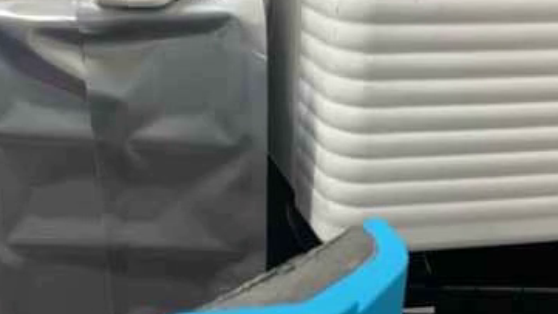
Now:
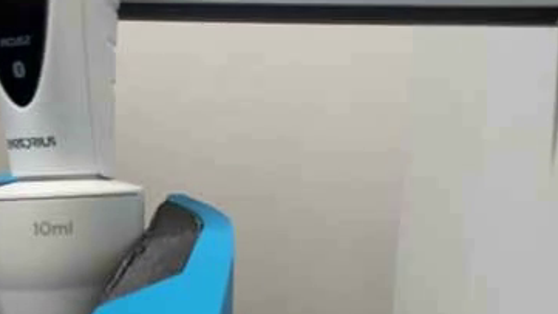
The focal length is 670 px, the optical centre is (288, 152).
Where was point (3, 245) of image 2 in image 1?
out of view
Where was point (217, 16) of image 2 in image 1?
out of view
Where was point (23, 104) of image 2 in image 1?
out of view
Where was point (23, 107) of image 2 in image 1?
out of view
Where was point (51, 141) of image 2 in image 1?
out of view
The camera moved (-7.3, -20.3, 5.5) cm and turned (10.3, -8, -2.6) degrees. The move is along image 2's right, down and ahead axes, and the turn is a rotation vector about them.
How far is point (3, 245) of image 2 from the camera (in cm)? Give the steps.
Match in image 1: out of view, so can't triangulate
Depth: about 10.8 cm
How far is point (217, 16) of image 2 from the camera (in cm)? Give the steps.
Match in image 1: out of view, so can't triangulate
Depth: about 18.1 cm
